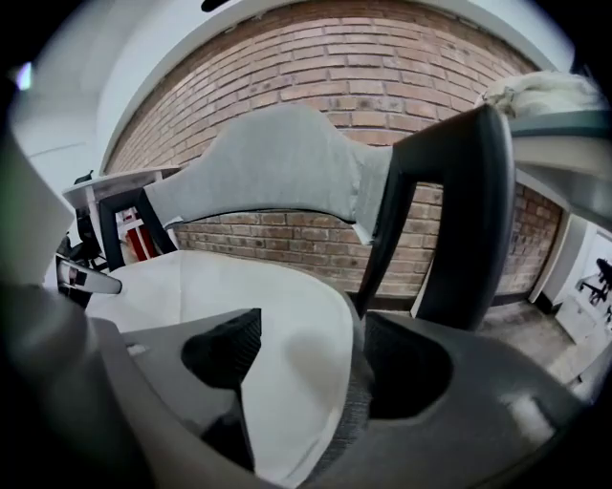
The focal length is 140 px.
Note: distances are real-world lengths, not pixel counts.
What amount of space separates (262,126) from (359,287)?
2.301 ft

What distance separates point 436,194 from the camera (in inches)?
15.91

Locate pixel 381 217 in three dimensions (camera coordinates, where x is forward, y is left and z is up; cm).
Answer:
(15.6, -8.2, 2.9)

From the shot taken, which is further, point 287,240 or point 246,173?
point 287,240

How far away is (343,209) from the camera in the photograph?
236 mm

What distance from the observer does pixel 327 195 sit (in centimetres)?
26.5

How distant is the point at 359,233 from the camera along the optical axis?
0.670 feet

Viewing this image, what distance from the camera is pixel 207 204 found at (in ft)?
1.055

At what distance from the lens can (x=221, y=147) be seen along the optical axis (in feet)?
0.980

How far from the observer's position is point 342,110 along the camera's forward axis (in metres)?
0.370

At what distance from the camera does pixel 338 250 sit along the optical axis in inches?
23.03

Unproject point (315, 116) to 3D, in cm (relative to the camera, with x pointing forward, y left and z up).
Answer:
(25.5, -1.0, 27.0)

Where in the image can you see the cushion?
(229, 286)

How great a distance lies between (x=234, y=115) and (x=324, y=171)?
54.2 centimetres

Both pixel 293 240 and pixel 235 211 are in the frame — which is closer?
pixel 235 211

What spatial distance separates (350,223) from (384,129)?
396mm

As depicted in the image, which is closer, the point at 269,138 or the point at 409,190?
the point at 409,190

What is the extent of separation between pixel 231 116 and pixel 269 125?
36.2cm
